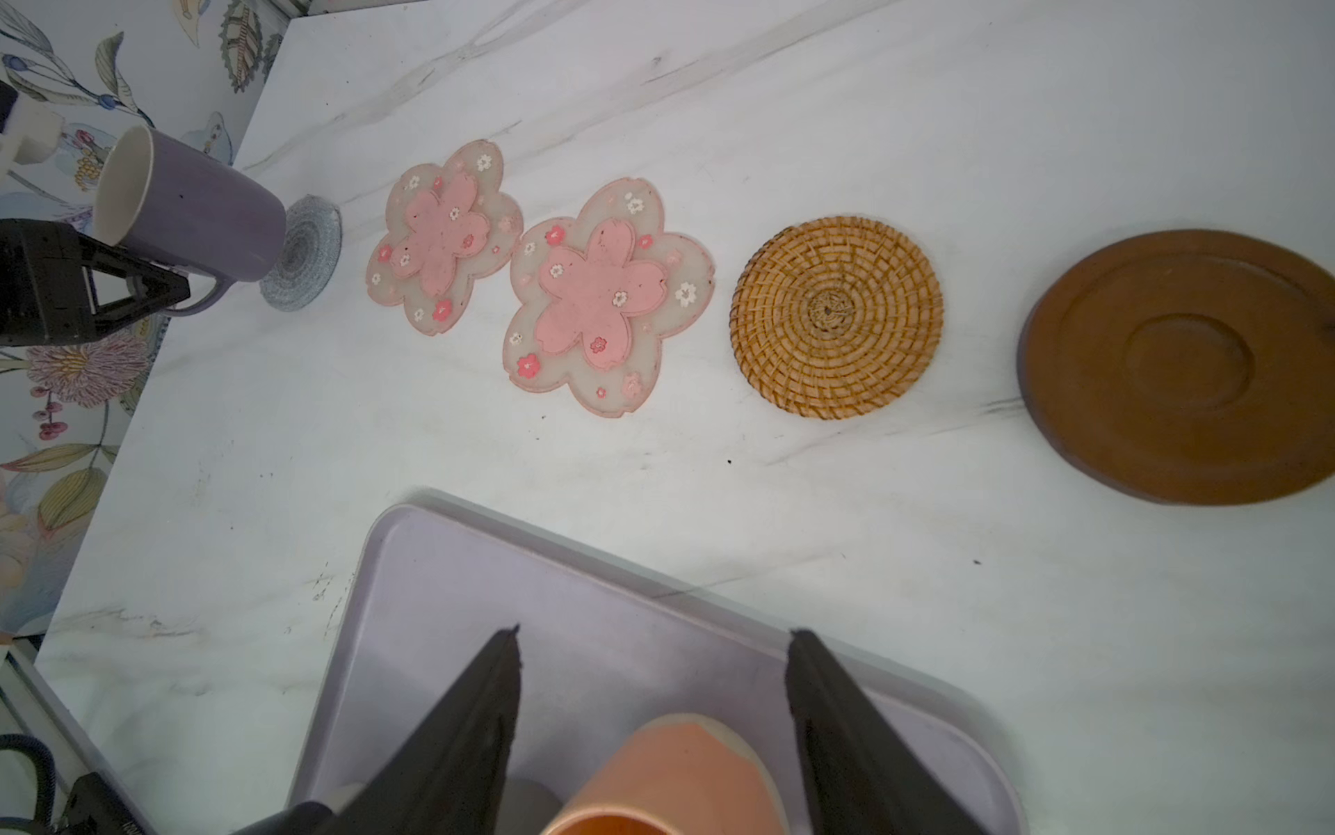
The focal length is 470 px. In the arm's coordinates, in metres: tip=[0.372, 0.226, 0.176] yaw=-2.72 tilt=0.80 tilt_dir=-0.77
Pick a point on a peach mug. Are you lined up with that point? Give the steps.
Peach mug: pixel (679, 773)
Where the gripper would land if it went straight down: (763, 590)
Offset right in the image ≈ -0.025 m
Offset up in the image ≈ -0.057 m
Image right, in the arm's axes = (cos(yaw), sin(yaw)) = (cos(-2.72), sin(-2.72)) = (-0.912, -0.409)
Image up, in the arm's axes = (-sin(yaw), cos(yaw)) = (0.409, -0.912)
Move = offset right * image right + offset up * image up = -0.025 * (-0.912, -0.409) + (-0.057) * (0.409, -0.912) = (-0.001, 0.062) m
New position = tip + move = (0.372, 0.226) + (-0.001, 0.062) = (0.371, 0.288) m
Length of the move = sqrt((-0.001)^2 + 0.062^2) = 0.062 m
Lined up (within 0.02 m)? 0.062 >= 0.02, so no
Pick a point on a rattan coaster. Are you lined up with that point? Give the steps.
Rattan coaster: pixel (837, 317)
Where the gripper would land if it went straight down: (763, 590)
Offset right in the image ≈ 0.047 m
Offset up in the image ≈ 0.131 m
Image right, in the arm's axes = (cos(yaw), sin(yaw)) = (cos(-2.72), sin(-2.72)) = (-0.912, -0.409)
Image up, in the arm's axes = (-sin(yaw), cos(yaw)) = (0.409, -0.912)
Move = offset right * image right + offset up * image up = 0.047 * (-0.912, -0.409) + 0.131 * (0.409, -0.912) = (0.011, -0.139) m
New position = tip + move = (0.372, 0.226) + (0.011, -0.139) = (0.383, 0.087) m
Length of the move = sqrt(0.011^2 + (-0.139)^2) = 0.139 m
Lined up (within 0.02 m)? 0.139 >= 0.02, so no
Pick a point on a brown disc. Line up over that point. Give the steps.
Brown disc: pixel (1184, 365)
Where the gripper would land if it went straight down: (763, 590)
Offset right in the image ≈ 0.177 m
Offset up in the image ≈ 0.090 m
Image right, in the arm's axes = (cos(yaw), sin(yaw)) = (cos(-2.72), sin(-2.72)) = (-0.912, -0.409)
Image up, in the arm's axes = (-sin(yaw), cos(yaw)) = (0.409, -0.912)
Move = offset right * image right + offset up * image up = 0.177 * (-0.912, -0.409) + 0.090 * (0.409, -0.912) = (-0.125, -0.154) m
New position = tip + move = (0.372, 0.226) + (-0.125, -0.154) = (0.247, 0.072) m
Length of the move = sqrt((-0.125)^2 + (-0.154)^2) = 0.198 m
Lined up before moving (within 0.02 m)? 0.198 >= 0.02, so no
